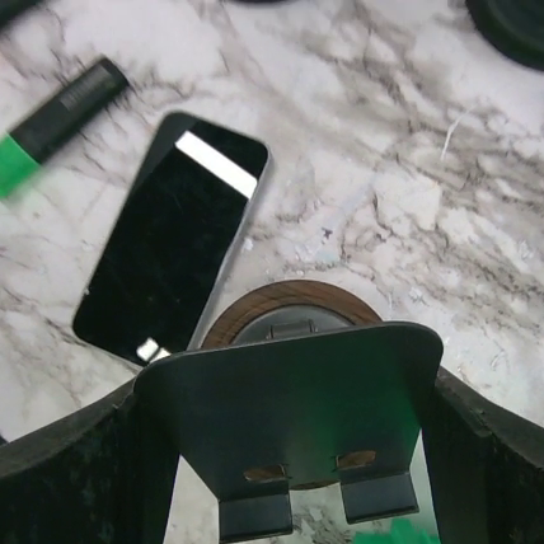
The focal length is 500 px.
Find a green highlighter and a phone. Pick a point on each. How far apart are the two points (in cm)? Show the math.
Green highlighter: at (33, 140), depth ≈ 28.7 cm
Phone: at (169, 248), depth ≈ 28.4 cm
Gap across the image ≈ 10.3 cm
Depth gap = 28.7 - 28.4 = 0.3 cm
Total distance = √(gap across the image² + depth gap²) = √(10.3² + 0.3²) = 10.3 cm
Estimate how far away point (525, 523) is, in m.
0.07
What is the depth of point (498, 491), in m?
0.08
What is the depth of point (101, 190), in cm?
29.8
